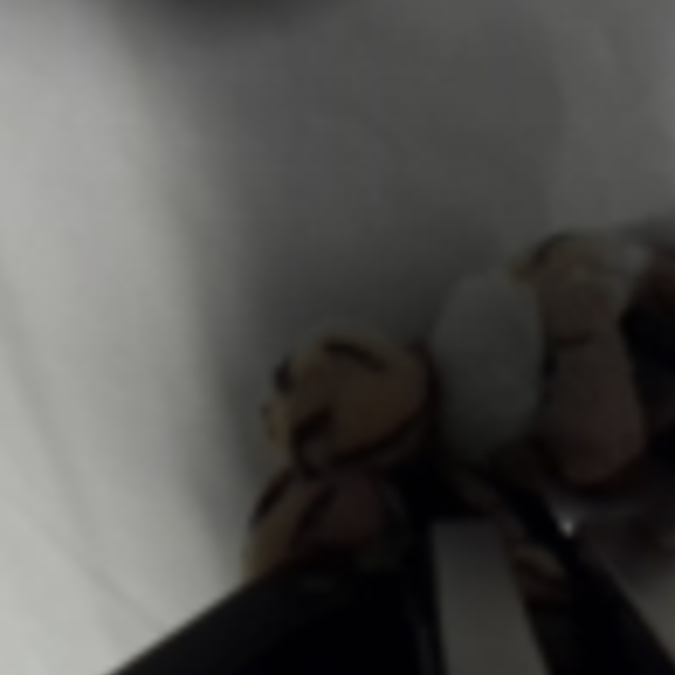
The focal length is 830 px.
Q1. Is pixel [210, 588] farther from the camera than pixel [478, 10]? (yes/no)
A1. Yes

Q2. How far back from the lens is pixel [272, 175]? Tell me briefly.
A2. It's about 7.3 in away.

Q3. How far apart are pixel [237, 182] and pixel [258, 17] in real space, point to point? Tell me briefly.
A3. They're about 1.3 in apart.

Q4. distance from camera to pixel [630, 182]? Tell me briefly.
A4. I'd estimate 7.3 in.

Q5. What is the direct line distance between pixel [210, 588] and pixel [272, 175]? Tell me briefly.
A5. Roughly 4.1 in in a straight line.

